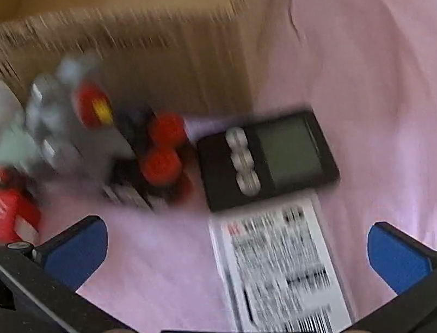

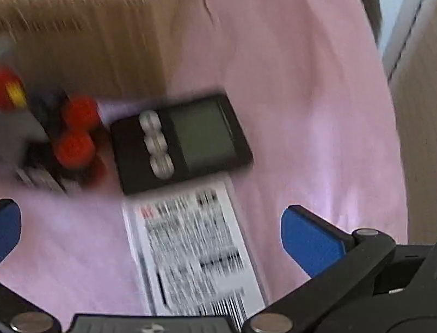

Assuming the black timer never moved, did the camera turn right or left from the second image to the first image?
left
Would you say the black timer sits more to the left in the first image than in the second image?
no
